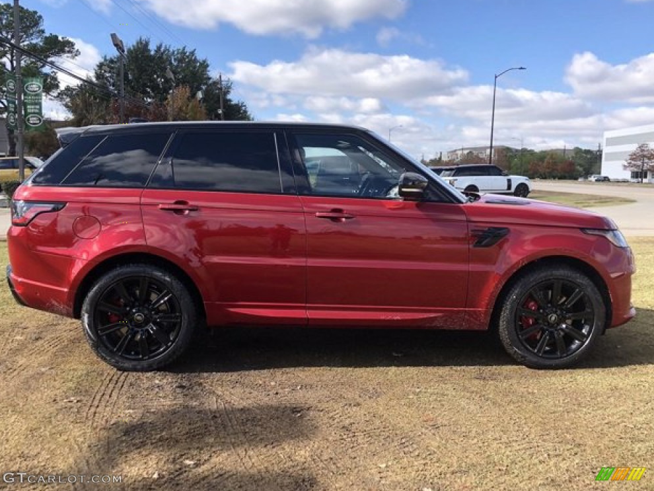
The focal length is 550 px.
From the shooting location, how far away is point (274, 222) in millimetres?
3907

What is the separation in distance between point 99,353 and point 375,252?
2.15m

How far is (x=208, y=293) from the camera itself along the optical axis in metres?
3.99

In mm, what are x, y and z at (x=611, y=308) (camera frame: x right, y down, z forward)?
(2129, 470, 4108)

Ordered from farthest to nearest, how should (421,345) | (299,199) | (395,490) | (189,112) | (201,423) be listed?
(189,112), (421,345), (299,199), (201,423), (395,490)

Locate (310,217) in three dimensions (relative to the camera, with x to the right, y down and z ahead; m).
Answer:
(-0.12, -0.20, 3.92)

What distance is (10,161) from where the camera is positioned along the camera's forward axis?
26.7 metres

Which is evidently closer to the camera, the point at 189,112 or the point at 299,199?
the point at 299,199

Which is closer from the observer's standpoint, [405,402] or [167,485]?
[167,485]

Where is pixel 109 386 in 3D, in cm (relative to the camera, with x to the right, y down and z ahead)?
(-151, 98, 380)

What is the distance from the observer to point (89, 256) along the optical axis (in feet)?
12.9

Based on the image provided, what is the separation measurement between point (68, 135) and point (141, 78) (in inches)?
2151

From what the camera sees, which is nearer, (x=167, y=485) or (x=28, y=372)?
(x=167, y=485)

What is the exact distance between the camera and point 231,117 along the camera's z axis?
2596 inches

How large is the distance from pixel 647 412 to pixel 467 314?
127 centimetres

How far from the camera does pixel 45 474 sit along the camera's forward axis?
2.73 m

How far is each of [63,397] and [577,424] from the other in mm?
3260

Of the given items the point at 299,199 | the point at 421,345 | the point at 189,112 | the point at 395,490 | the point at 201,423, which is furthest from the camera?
the point at 189,112

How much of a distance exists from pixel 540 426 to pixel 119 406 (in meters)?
2.59

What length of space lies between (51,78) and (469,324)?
5640 cm

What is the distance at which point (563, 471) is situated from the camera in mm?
2765

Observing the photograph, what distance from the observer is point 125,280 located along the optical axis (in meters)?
3.99

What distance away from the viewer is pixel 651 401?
3583mm
